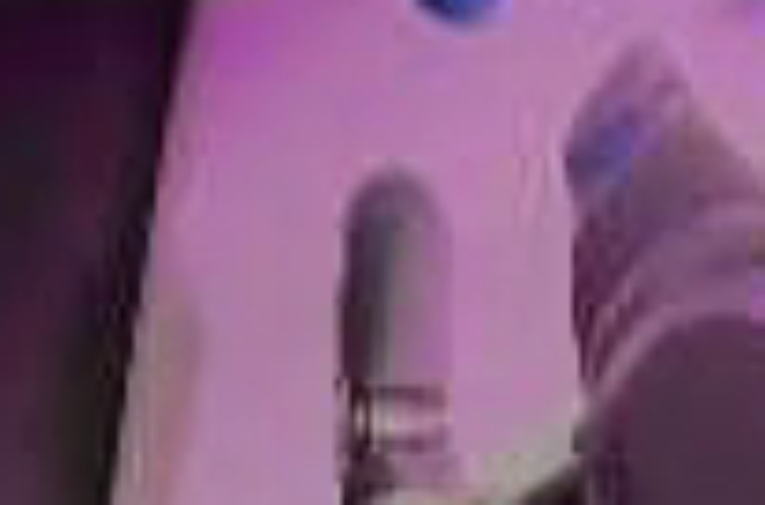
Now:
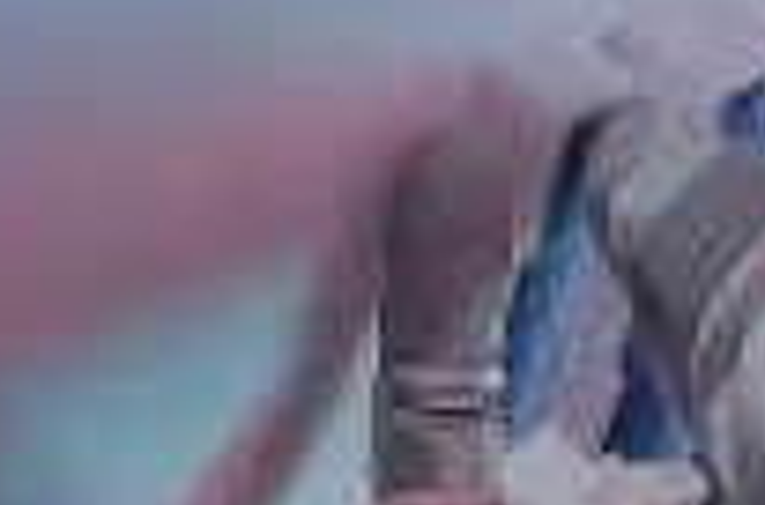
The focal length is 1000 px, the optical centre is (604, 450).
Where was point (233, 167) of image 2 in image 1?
out of view
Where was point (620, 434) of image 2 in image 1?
out of view
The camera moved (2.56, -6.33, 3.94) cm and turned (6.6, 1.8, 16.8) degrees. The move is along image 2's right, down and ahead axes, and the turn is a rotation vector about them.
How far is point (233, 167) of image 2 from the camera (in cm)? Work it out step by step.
Same point in image 1: out of view, so can't triangulate
Depth by eye ≈ 9.6 cm
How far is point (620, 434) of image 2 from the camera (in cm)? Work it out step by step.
Same point in image 1: out of view, so can't triangulate
Depth by eye ≈ 18.7 cm
